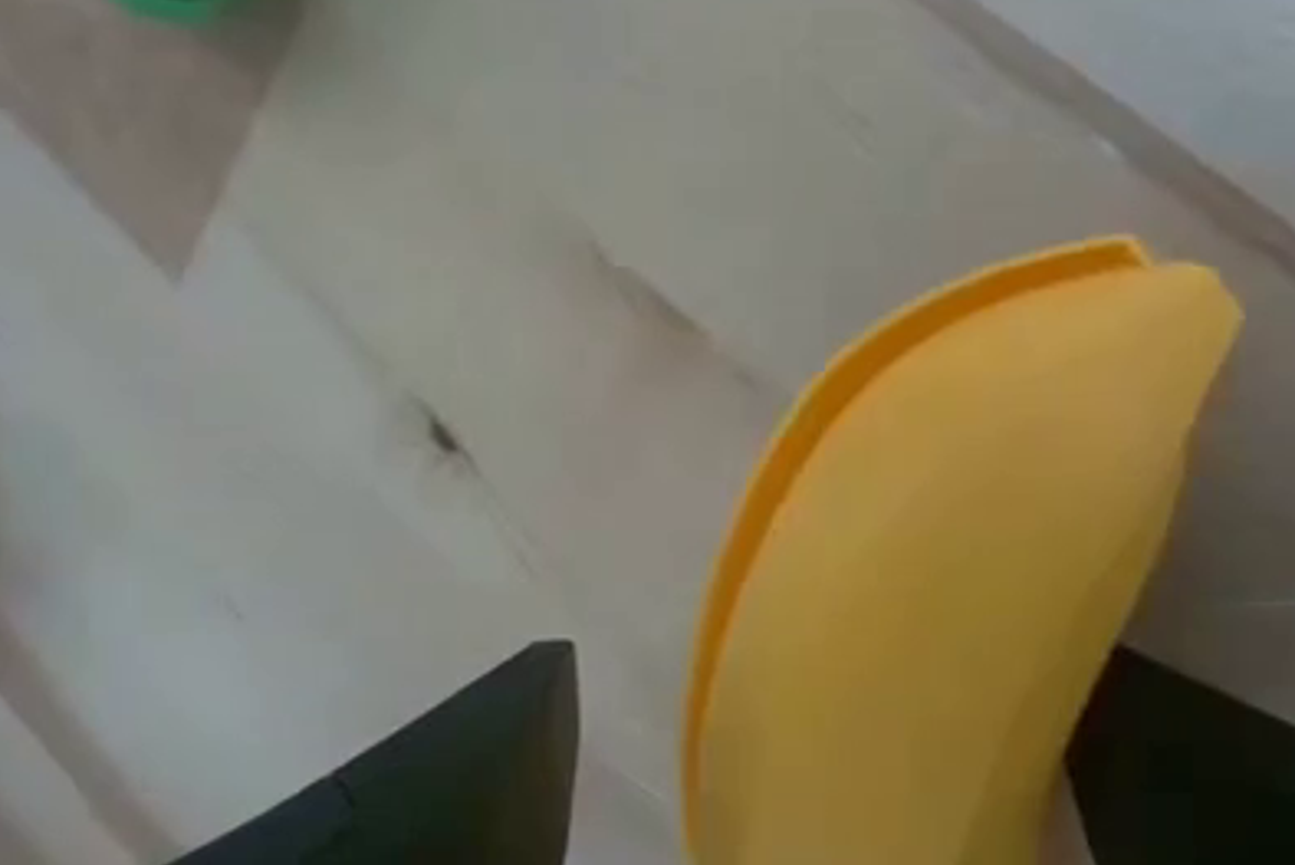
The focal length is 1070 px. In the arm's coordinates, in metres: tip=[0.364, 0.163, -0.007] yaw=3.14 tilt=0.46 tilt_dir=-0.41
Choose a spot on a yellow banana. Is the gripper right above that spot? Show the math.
Yellow banana: at (935, 656)
Where the gripper would land: (826, 679)
Offset right in the picture ≈ 0.015 m
Offset up in the picture ≈ 0.010 m
Picture right, in the arm's axes = (cos(yaw), sin(yaw)) = (cos(3.14), sin(3.14)) = (-1.000, 0.002)
Picture up, in the arm's axes = (-sin(yaw), cos(yaw)) = (-0.002, -1.000)
Move = offset right × picture right + offset up × picture up = 0.015 × (-1.000, 0.002) + 0.010 × (-0.002, -1.000) = (-0.015, -0.010) m
Goal = tip + move = (0.364, 0.163) + (-0.015, -0.010) = (0.349, 0.153) m
Distance to move = √((-0.015)² + (-0.010)²) = 0.018 m
Lined up (within 0.02 m)? 0.018 < 0.02, so yes
